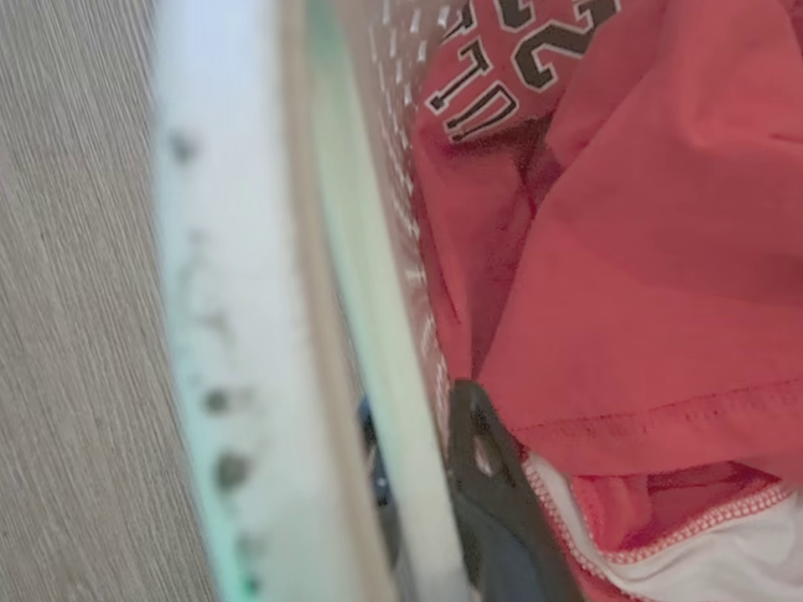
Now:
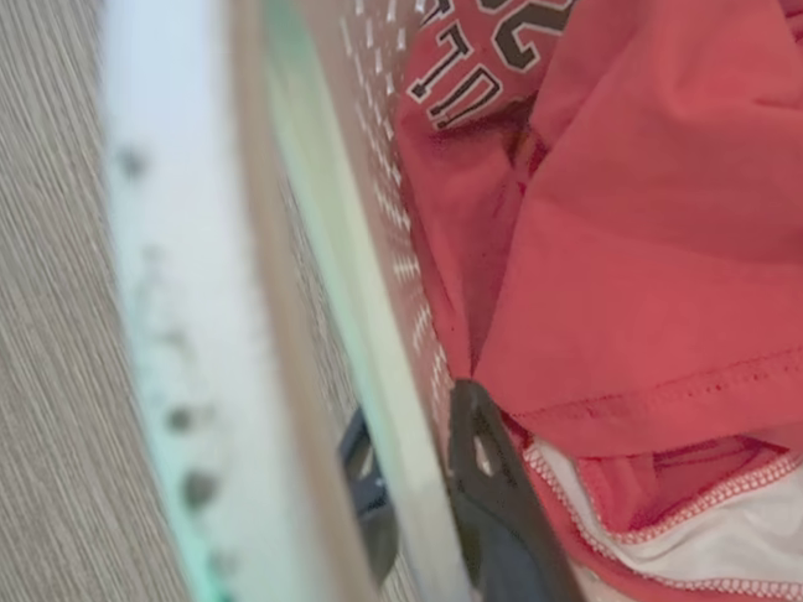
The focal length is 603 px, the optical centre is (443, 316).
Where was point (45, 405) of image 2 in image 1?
[56, 32]
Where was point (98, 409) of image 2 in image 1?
[91, 38]
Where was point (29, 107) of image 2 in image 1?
out of view
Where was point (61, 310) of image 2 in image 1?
out of view
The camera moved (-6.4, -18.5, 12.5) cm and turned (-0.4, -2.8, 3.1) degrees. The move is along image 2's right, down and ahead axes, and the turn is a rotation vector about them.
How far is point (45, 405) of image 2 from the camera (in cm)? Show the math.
Same point in image 1: (56, 32)
Lens distortion: small
Corrected for the turn = (56, 32) rotated by (0.4, 2.8, -3.1) degrees = (81, 55)
Shift in y = 55 - 405 = -350 px
Pixels from centre = 55 - 316 = -261 px
Depth = (focal length × move down - pixels from centre × move ahead) / shift = (603 × (-18.5) - (-261) × 12.5) / (-350) = (-11155.5 - (-3262.5)) / (-350) = -7893 / (-350) = 22.6 cm
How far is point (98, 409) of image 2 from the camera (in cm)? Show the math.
Same point in image 1: (91, 38)
Lens distortion: small
Corrected for the turn = (91, 38) rotated by (0.4, 2.8, -3.1) degrees = (114, 59)
Shift in y = 59 - 409 = -350 px
Pixels from centre = 59 - 316 = -257 px
Depth = (focal length × move down - pixels from centre × move ahead) / shift = (603 × (-18.5) - (-257) × 12.5) / (-350) = (-11155.5 - (-3212.5)) / (-350) = -7943 / (-350) = 22.7 cm
